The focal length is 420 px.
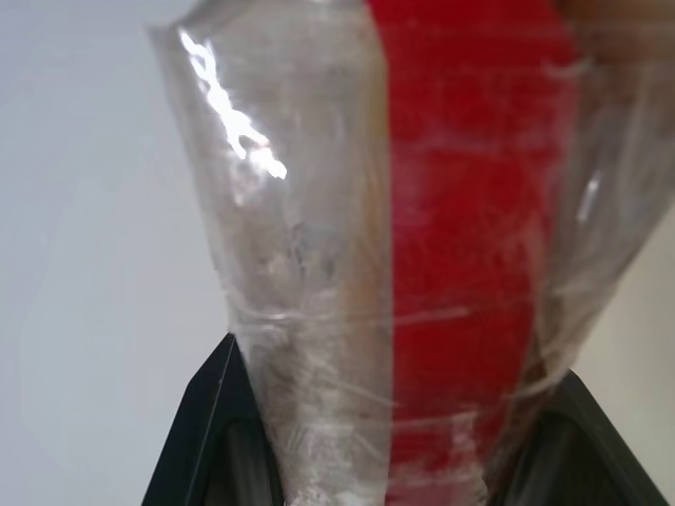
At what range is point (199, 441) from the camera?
2.37 inches

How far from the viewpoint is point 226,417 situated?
0.063 metres

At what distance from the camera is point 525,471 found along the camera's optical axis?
0.224 ft

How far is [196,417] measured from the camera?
0.063 meters

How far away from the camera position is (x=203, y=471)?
0.189 ft

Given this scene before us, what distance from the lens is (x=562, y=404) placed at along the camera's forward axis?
6.7 cm

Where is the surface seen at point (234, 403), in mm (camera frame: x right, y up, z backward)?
(-16, -23, -65)

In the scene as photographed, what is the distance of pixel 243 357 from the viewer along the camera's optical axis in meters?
0.071

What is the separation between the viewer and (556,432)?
6.6cm

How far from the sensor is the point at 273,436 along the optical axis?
0.068 m
